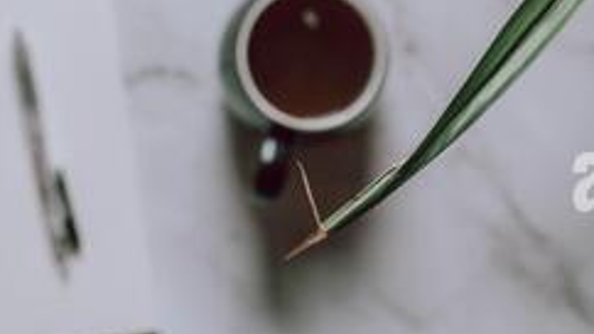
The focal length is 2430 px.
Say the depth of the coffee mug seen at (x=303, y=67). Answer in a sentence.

The depth of the coffee mug seen at (x=303, y=67) is 1.4 meters.

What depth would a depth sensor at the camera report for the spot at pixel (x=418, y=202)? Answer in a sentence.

Measured from the camera, the spot at pixel (x=418, y=202) is 1.4 meters away.

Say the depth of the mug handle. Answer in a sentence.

The estimated depth of the mug handle from the camera is 1.3 meters.

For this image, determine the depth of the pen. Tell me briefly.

The depth of the pen is 1.4 meters.

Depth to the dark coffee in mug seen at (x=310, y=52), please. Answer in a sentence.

The photo places the dark coffee in mug seen at (x=310, y=52) at a depth of 1.4 meters.

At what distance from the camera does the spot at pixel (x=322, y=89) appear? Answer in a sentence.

Measured from the camera, the spot at pixel (x=322, y=89) is 1.4 meters away.

